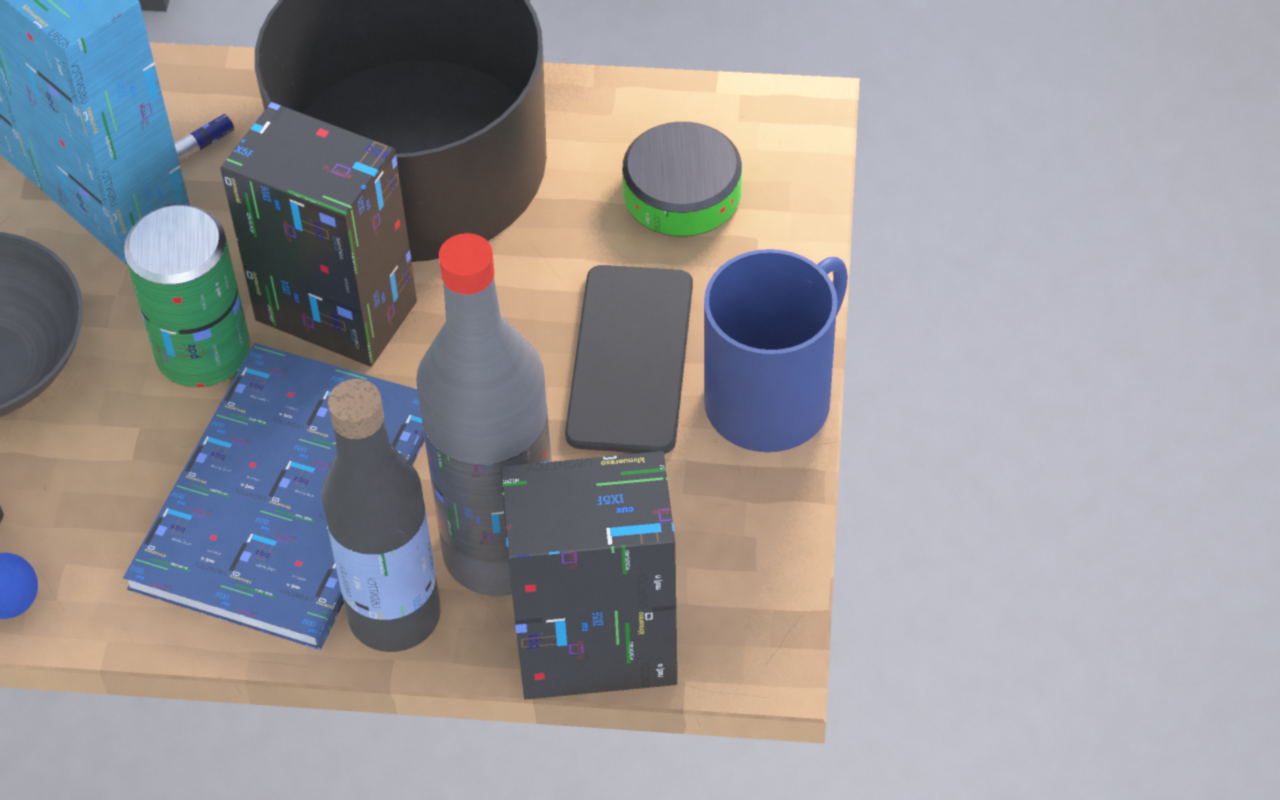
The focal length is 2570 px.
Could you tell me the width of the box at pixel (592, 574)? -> 0.1 meters
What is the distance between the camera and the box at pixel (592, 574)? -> 1.5 meters
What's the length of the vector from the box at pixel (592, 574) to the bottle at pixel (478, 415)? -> 0.1 meters
